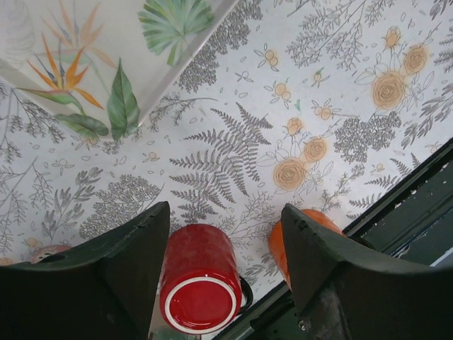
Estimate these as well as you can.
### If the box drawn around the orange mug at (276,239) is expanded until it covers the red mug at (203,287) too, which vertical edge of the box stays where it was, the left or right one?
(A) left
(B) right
(B) right

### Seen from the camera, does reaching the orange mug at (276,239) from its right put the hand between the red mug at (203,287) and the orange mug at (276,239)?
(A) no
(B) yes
(A) no

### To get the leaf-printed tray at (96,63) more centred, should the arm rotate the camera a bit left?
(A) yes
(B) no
(A) yes

